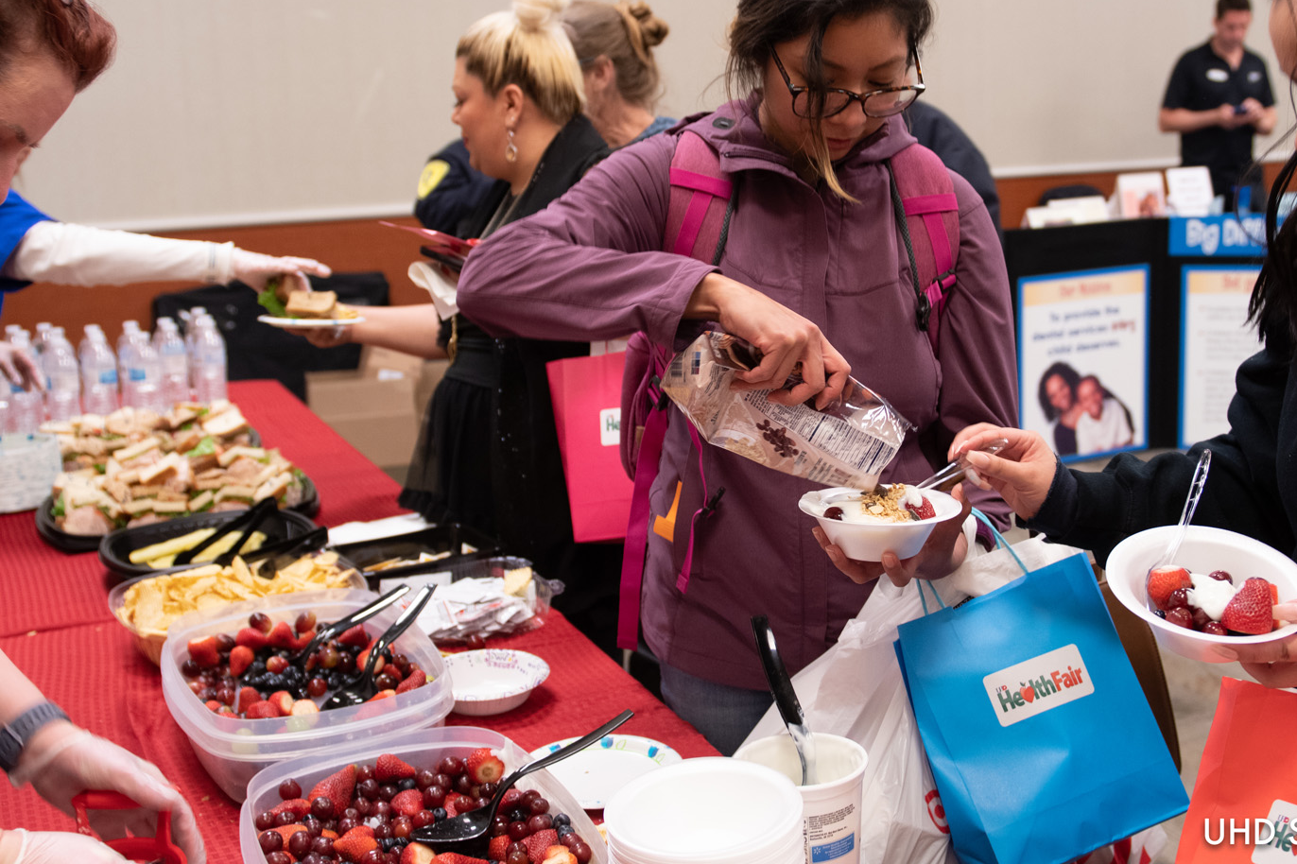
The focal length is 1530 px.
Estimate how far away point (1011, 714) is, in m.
1.364
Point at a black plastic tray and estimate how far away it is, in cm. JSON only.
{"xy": [175, 526], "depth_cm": 210.3}
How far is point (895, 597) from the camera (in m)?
1.453
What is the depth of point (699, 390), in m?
1.496
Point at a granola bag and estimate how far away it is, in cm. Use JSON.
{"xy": [780, 426], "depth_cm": 149.9}
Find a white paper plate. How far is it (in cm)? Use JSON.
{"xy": [607, 767], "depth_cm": 147.4}
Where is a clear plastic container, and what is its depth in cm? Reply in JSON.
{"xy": [298, 733], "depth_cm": 142.3}
